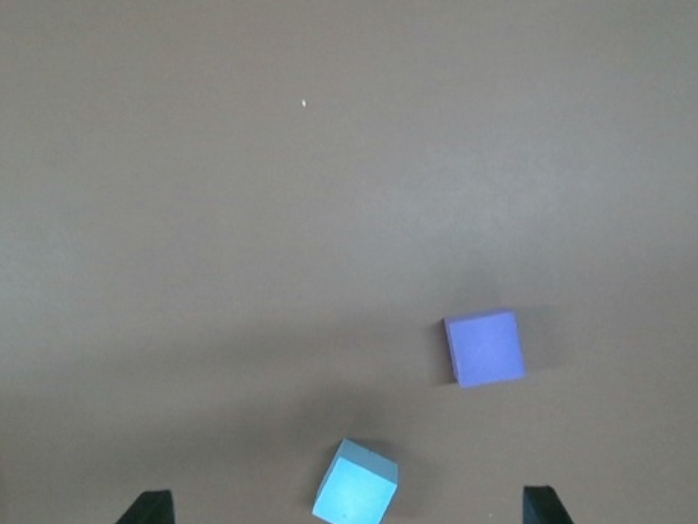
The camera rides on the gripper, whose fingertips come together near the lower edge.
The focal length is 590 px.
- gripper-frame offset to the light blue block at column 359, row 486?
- Left by 0.5 in; down by 6.6 in; forward by 14.1 in
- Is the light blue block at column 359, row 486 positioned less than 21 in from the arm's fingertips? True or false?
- True
